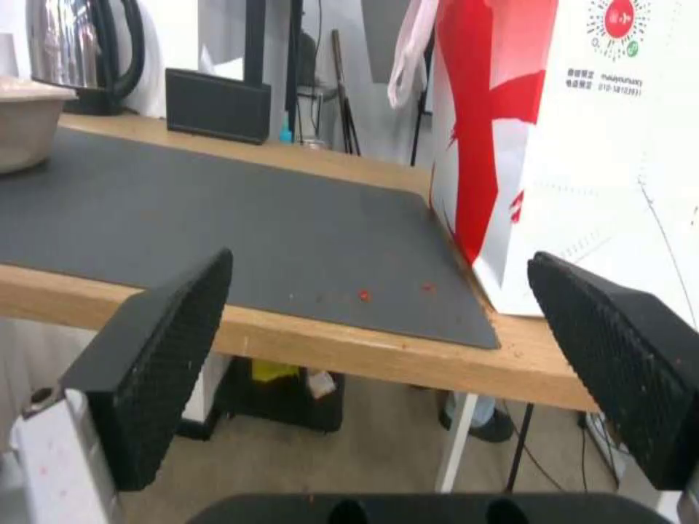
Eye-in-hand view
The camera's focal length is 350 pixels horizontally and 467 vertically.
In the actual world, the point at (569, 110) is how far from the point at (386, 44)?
Close to 1777 mm.
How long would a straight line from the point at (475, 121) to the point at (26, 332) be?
Best guess: 1300 mm.
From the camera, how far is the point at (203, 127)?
Maybe 773 mm.
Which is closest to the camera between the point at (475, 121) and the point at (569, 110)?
Closer: the point at (569, 110)
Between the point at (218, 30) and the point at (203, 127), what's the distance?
Best guess: 260 mm.
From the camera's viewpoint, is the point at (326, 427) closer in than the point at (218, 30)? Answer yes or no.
No.
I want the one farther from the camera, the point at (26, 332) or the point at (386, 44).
It would be the point at (386, 44).
